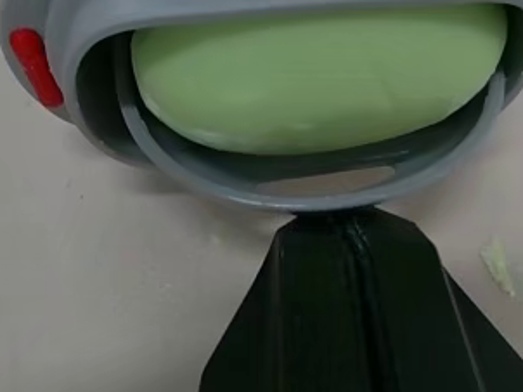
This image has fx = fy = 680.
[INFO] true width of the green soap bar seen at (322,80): 1.7 cm
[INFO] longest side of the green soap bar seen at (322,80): 4.5 cm
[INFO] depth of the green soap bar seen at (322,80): 8.2 cm
